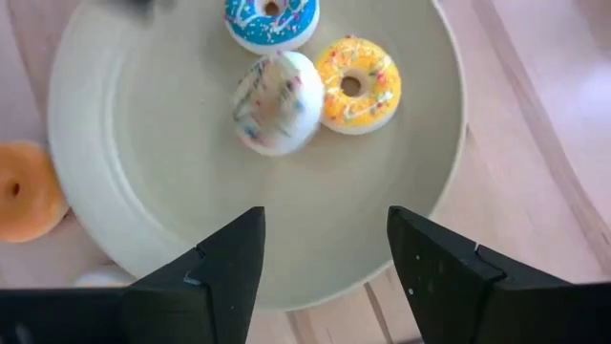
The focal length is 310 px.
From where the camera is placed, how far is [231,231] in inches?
3.32

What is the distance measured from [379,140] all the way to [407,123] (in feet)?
0.057

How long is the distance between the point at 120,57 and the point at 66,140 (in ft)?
0.175

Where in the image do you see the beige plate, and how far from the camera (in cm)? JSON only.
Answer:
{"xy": [125, 172], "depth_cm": 15.9}

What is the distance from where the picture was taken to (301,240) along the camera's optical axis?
0.159 m

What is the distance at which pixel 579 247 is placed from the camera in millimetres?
167

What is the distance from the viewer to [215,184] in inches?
6.46

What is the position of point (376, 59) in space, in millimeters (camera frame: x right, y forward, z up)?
(36, 152, 54)

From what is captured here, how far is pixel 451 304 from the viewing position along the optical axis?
7.0 centimetres

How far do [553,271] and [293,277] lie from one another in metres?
0.140

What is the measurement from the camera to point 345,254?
14.9 cm

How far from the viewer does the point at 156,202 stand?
6.29 inches

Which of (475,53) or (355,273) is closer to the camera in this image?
(355,273)

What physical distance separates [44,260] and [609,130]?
1.044 ft

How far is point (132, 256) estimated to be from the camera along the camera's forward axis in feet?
0.473

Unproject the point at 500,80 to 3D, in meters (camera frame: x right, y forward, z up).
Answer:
(0.112, 0.176, 0.051)

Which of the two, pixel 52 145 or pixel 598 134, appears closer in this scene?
pixel 52 145

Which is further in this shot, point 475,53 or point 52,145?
point 475,53
